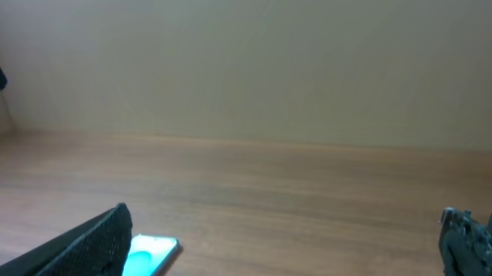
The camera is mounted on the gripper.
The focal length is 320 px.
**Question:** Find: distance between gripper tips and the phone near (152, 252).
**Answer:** 37 cm

